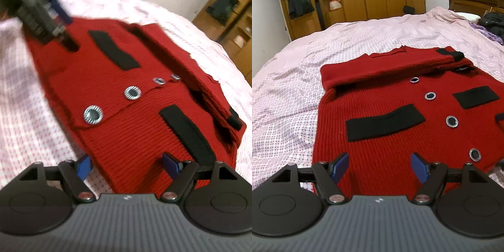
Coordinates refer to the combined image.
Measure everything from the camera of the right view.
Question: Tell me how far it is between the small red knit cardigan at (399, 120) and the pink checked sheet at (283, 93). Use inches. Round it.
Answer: 14

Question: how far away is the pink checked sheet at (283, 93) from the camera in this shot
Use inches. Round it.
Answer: 14

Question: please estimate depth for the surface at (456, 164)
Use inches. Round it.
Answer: 6

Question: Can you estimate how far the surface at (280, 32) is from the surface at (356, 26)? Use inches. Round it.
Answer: 101

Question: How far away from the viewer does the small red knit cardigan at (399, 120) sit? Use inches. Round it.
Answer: 9

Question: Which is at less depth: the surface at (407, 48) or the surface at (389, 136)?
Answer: surface at (389, 136)

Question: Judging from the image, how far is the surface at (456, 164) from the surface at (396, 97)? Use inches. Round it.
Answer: 6

